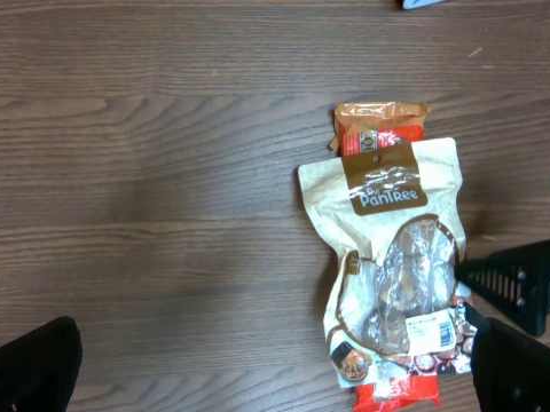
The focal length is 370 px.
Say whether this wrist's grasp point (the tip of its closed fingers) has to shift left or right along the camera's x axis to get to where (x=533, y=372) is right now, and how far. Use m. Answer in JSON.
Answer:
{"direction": "right", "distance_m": 0.050}

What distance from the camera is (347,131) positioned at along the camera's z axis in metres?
0.376

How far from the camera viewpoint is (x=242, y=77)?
380 mm

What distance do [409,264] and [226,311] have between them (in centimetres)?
19.0

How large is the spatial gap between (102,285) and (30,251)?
76 millimetres

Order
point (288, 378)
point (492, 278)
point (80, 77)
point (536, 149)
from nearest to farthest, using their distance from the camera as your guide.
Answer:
point (492, 278) < point (80, 77) < point (288, 378) < point (536, 149)

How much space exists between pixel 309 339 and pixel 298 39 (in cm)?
31.6

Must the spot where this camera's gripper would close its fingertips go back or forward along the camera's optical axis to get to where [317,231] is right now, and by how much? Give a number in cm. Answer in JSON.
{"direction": "forward", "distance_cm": 27.5}

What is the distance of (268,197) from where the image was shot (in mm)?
386

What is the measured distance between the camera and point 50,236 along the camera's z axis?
36.1 centimetres

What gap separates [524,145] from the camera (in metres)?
0.423

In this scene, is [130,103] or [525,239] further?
[525,239]

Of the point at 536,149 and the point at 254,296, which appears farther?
the point at 536,149

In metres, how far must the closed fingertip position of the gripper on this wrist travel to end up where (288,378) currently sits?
0.335

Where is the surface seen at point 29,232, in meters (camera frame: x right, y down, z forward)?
(-0.240, 0.026, 0.358)

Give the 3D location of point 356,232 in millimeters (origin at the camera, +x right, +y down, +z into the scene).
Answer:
(79, 26, 361)

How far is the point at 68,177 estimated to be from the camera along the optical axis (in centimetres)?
36.1

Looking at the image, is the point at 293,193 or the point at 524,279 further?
the point at 293,193

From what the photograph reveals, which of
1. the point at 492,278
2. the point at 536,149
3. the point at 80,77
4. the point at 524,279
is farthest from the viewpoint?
the point at 536,149

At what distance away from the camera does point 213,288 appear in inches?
15.04

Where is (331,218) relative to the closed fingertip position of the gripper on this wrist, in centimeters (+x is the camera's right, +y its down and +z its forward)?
(5.6, -2.3, 26.2)

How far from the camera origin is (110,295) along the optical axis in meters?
0.370

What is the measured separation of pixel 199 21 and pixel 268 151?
0.148 metres

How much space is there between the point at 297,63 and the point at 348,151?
4.20 inches

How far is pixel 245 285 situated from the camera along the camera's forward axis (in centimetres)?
38.6

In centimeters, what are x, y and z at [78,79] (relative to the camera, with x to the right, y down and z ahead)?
(-19.2, -12.4, 36.0)

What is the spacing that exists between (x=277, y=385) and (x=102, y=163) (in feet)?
0.957
